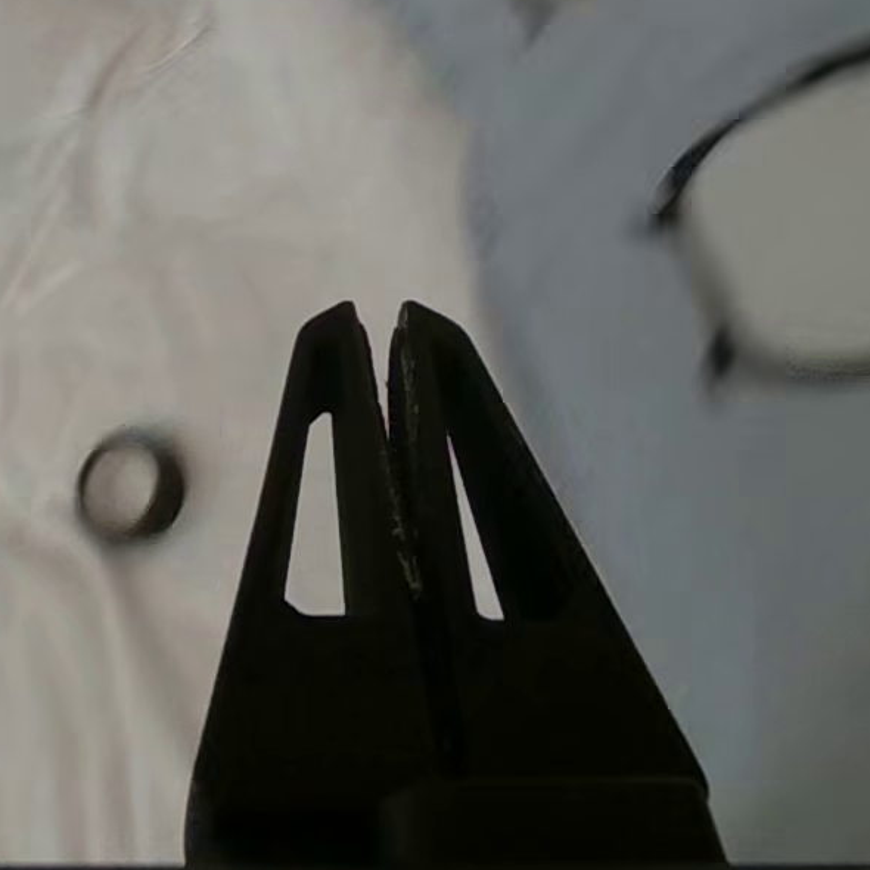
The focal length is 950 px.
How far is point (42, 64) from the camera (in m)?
0.615
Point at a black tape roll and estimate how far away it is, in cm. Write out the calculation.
Pixel: (130, 484)
Edge pixels: (131, 428), (131, 544)
Span in the image = 544 - 428 = 116 px
Actual span ≈ 5.8 cm
Distance from the camera = focal length · actual span / span in the image = 950 · 5.8 / 116 = 47.5 cm
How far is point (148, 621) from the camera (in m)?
0.450
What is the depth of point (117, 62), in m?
0.622
